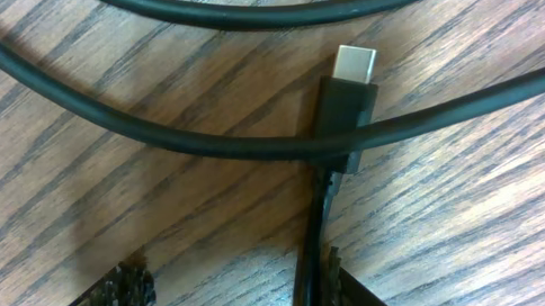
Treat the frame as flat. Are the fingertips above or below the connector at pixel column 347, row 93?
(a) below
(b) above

a

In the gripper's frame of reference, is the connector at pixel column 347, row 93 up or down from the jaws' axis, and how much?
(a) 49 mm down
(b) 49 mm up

b

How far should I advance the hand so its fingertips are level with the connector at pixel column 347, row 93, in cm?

0.6 cm

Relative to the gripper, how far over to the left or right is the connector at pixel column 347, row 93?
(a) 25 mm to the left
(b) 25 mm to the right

b

